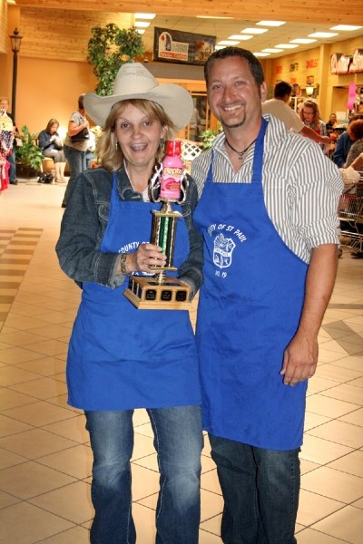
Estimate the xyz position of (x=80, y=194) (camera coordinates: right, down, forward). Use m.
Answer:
(-0.28, -0.21, 2.29)

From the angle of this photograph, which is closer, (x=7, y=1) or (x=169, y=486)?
(x=169, y=486)

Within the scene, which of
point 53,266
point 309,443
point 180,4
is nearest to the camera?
point 309,443

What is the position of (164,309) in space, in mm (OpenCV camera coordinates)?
(-44, 99, 2215)

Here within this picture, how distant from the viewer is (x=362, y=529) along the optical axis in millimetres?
3016

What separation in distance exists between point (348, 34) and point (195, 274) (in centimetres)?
2121

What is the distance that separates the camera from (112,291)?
2268mm

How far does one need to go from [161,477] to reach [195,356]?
1.12ft

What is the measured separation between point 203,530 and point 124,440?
0.86 meters

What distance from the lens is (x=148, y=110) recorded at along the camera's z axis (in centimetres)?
236

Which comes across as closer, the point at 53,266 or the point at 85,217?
the point at 85,217

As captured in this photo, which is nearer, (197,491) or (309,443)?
(197,491)

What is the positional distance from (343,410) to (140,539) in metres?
1.77

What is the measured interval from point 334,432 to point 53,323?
253 cm

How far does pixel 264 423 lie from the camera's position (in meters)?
2.41

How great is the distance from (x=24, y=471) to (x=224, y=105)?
1770 millimetres

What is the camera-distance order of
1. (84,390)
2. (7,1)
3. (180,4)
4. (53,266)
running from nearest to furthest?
(84,390) → (53,266) → (180,4) → (7,1)

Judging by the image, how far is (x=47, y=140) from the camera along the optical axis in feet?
60.4

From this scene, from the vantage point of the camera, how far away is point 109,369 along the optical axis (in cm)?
227

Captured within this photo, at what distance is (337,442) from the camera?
12.8 ft

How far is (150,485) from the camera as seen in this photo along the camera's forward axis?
3.31 meters

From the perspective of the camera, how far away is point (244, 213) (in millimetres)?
2363

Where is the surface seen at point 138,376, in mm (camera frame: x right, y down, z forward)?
(-115, 280, 2256)
